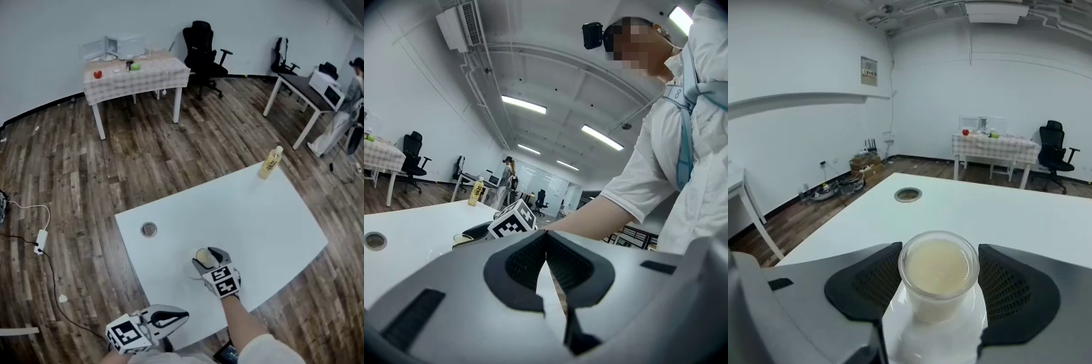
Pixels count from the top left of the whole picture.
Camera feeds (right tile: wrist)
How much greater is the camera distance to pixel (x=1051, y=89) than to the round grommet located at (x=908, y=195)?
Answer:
0.8 m
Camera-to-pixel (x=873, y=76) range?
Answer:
2.1 m
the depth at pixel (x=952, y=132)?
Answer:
2.4 m
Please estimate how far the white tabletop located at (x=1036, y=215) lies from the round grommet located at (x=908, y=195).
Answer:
0.3 m
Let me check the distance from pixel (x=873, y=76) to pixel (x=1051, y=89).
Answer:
3.1 m
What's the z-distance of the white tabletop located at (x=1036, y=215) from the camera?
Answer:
0.2 m
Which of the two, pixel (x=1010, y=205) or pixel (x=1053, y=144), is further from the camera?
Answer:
pixel (x=1053, y=144)
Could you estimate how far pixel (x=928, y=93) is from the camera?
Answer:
2.3 m
